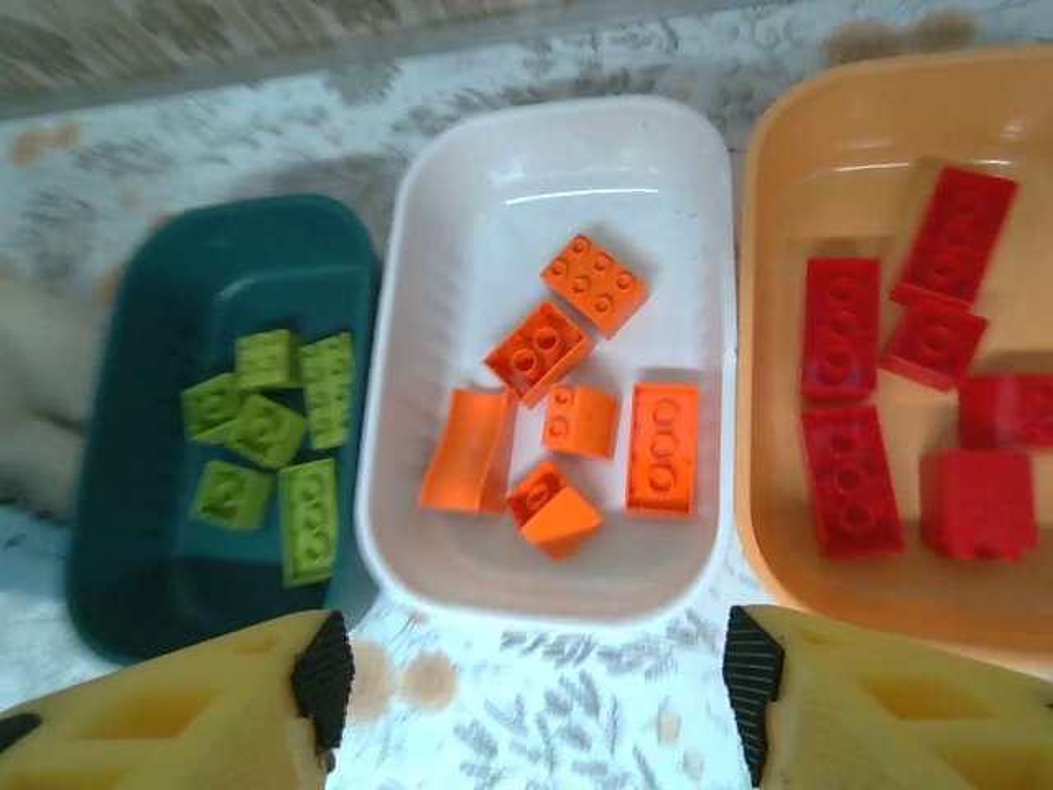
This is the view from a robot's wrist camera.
Would the orange tub at pixel <846, 152> mostly fit inside a crop of the image's right half?
=> yes
Is the pixel column number of the orange tub at pixel <846, 152> higher than that of the image's centre column?
=> yes
